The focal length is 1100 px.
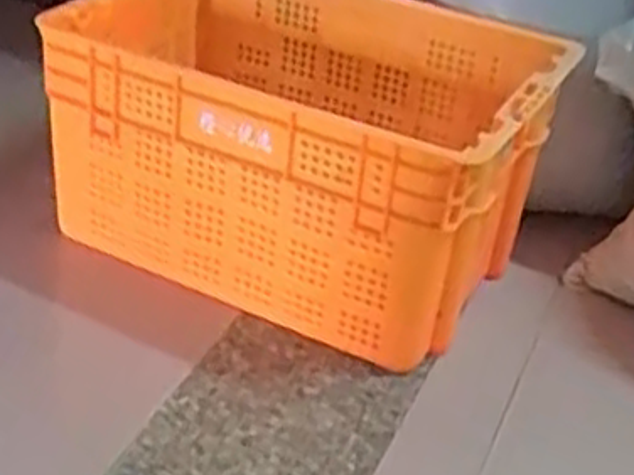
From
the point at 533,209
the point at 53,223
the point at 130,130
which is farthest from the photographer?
the point at 533,209

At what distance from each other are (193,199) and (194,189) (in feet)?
0.057

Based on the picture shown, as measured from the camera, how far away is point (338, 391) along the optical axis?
1.323 meters

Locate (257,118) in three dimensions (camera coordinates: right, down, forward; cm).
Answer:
(-6.9, -13.6, 125.7)

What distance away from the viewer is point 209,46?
1.701 metres

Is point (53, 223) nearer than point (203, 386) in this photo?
No

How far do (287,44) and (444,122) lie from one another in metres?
0.261

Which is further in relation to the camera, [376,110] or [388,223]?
[376,110]

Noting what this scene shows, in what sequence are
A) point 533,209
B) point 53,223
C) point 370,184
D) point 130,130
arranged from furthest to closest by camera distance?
point 533,209 > point 53,223 > point 130,130 > point 370,184

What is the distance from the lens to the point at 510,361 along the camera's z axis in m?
1.695

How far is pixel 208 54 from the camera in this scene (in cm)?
170.8

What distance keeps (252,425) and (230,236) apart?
245mm

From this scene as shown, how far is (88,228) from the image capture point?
151.0cm

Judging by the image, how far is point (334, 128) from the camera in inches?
47.39

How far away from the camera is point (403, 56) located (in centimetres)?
158.1

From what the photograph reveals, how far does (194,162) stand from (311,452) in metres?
0.373

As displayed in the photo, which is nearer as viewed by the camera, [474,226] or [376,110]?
[474,226]

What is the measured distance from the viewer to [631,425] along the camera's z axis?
5.121ft

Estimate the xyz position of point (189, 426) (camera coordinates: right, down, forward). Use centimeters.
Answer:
(-14.4, 21.4, 124.2)

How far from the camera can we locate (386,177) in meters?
1.201

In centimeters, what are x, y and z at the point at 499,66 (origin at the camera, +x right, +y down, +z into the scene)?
(23.9, -22.4, 145.6)

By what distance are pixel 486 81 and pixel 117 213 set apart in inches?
20.75

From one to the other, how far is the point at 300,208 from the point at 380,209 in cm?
11.1
